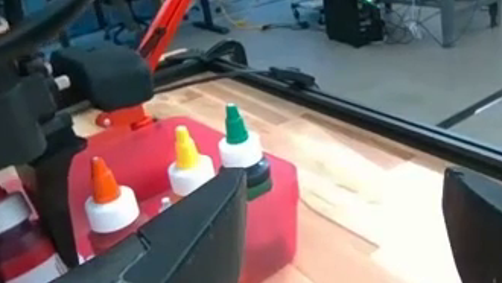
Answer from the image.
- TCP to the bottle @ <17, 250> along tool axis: 4.5 inches.
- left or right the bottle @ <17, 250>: Left.
